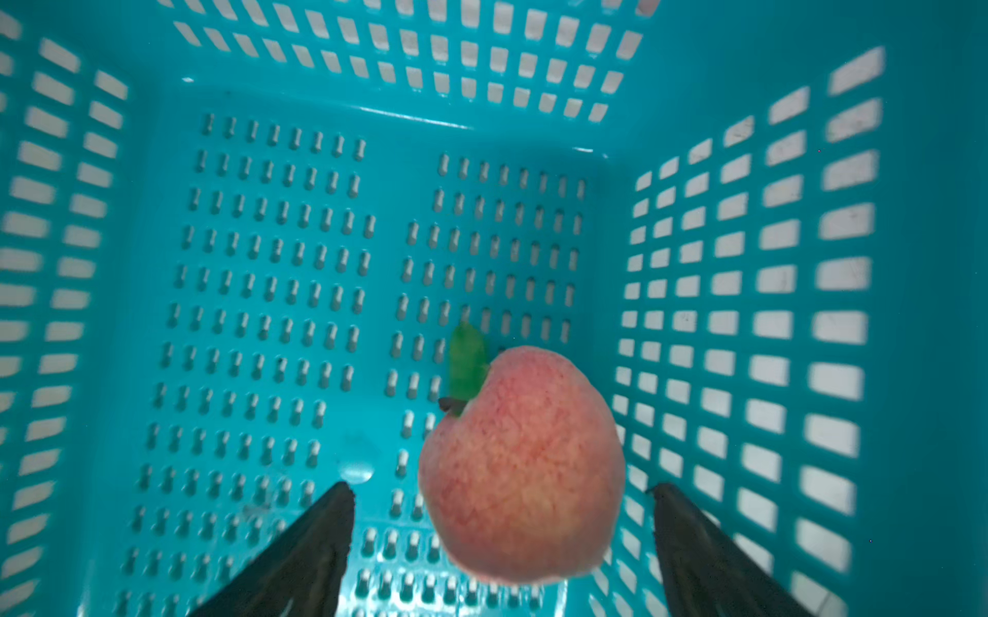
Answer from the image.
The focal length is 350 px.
Q: Give me the depth of the peach at [521, 470]. Roughly is fine.
A: 9 cm
Q: Say whether I should move up or down, in my camera's view, to point at the peach at [521, 470].
A: up
